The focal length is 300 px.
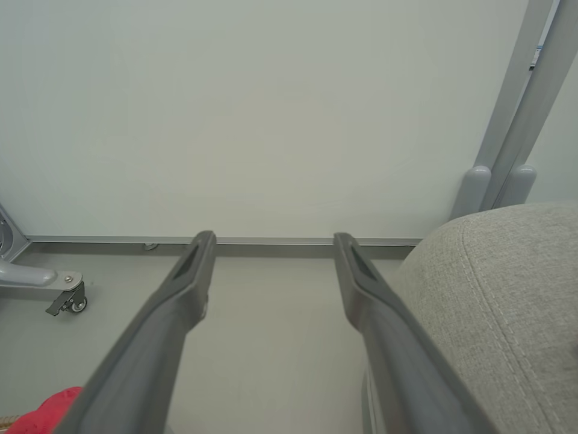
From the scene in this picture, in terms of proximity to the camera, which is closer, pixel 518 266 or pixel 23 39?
pixel 518 266

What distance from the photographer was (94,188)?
21.32 inches

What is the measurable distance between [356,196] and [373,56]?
0.222 m

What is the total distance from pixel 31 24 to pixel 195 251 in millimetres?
512

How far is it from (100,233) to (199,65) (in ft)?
1.447

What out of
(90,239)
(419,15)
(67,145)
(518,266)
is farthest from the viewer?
(90,239)

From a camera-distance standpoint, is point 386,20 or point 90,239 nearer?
point 386,20

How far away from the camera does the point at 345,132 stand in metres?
0.460

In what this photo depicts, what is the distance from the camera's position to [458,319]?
200 mm

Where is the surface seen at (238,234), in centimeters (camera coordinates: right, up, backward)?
(-10.3, -3.6, -60.0)

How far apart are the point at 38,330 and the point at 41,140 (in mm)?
370

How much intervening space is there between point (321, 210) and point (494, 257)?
1.154 ft

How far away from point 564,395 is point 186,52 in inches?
19.01

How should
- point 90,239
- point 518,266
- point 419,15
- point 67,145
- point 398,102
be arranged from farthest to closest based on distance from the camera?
1. point 90,239
2. point 67,145
3. point 398,102
4. point 419,15
5. point 518,266

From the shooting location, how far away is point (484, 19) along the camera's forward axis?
365mm

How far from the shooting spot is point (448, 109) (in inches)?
17.06

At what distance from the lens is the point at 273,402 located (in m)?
0.435

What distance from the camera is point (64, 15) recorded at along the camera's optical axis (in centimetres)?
36.2

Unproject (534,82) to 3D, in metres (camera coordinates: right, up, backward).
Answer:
(0.330, 0.181, -0.408)

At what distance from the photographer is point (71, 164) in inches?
20.08

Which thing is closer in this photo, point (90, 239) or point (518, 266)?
point (518, 266)

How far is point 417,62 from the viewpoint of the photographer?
39.7cm

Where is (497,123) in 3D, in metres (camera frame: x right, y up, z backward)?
(0.301, 0.135, -0.444)
